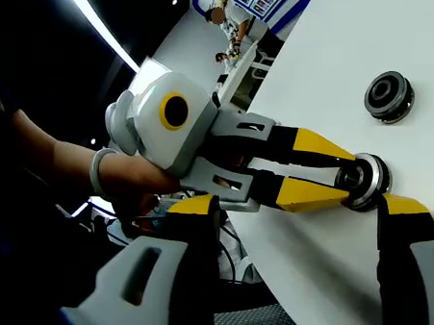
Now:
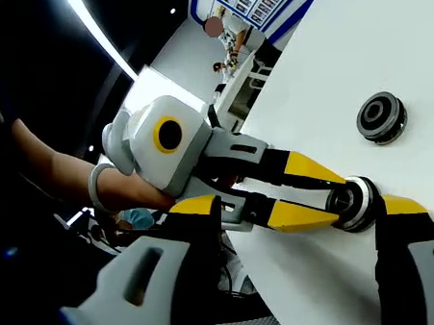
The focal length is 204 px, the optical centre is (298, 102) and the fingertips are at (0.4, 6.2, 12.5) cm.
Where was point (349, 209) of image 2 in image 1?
[359, 186]
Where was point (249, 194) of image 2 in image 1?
[257, 172]
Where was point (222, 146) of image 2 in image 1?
[229, 125]
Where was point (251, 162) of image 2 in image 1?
[259, 139]
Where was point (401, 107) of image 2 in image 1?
[409, 86]
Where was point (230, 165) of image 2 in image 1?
[236, 144]
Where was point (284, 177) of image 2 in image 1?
[292, 154]
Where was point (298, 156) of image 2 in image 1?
[307, 132]
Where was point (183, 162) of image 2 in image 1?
[189, 139]
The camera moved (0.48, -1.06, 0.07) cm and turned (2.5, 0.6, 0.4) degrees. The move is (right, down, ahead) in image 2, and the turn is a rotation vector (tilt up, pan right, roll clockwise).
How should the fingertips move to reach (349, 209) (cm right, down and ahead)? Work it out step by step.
In image 1: (359, 186)
Lens distortion: too large to triangulate
Depth ≈ 12.1 cm
Right of the camera ≈ 3.5 cm
Down from the camera ≈ 7.2 cm
From the fingertips = (right, down, depth) - fingertips = (3.5, 7.2, 12.1) - (0.4, 6.2, 12.5) = (3.1, 1.0, -0.4) cm
If I closed now, would that point be between the fingertips? maybe
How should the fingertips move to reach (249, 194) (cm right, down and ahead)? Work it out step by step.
In image 1: (257, 172)
Lens distortion: too large to triangulate
Depth ≈ 13.5 cm
Right of the camera ≈ -3.5 cm
Down from the camera ≈ 6.7 cm
From the fingertips = (right, down, depth) - fingertips = (-3.5, 6.7, 13.5) - (0.4, 6.2, 12.5) = (-3.9, 0.5, 1.0) cm
If I closed now, would that point be between the fingertips? maybe
